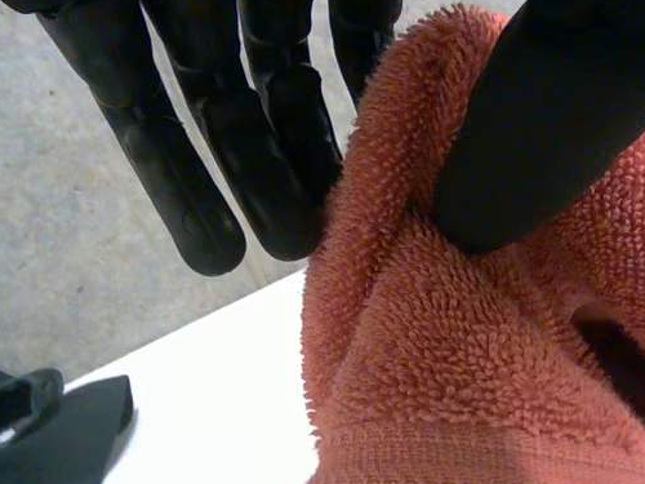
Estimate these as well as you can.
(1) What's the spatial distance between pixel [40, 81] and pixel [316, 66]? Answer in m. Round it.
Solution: 0.33
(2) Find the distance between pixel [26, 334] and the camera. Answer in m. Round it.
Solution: 0.61
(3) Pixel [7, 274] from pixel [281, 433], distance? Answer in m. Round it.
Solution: 0.41
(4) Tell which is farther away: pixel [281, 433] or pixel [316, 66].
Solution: pixel [316, 66]
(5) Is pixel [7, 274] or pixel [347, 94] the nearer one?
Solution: pixel [7, 274]
